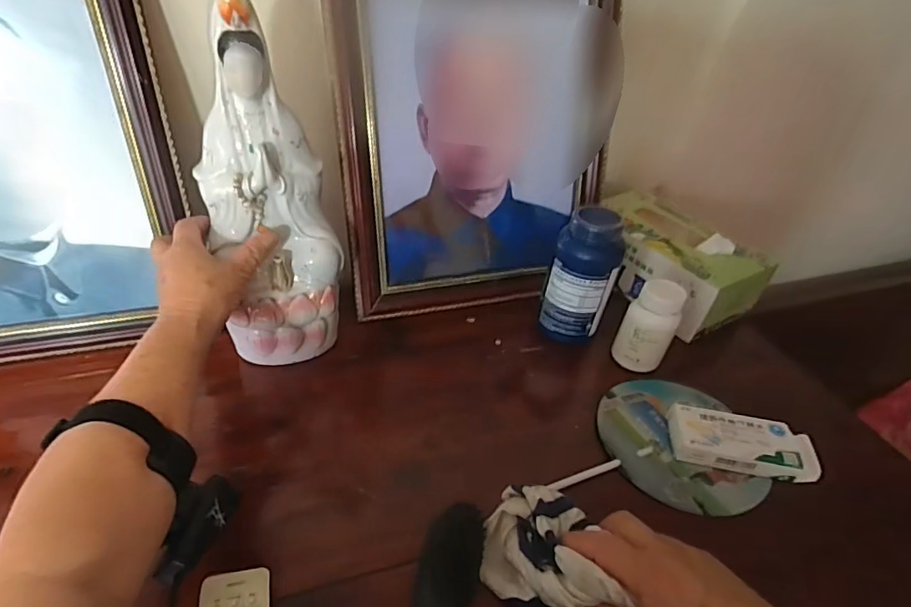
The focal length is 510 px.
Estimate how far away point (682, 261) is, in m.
0.63
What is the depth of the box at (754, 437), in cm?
50.1
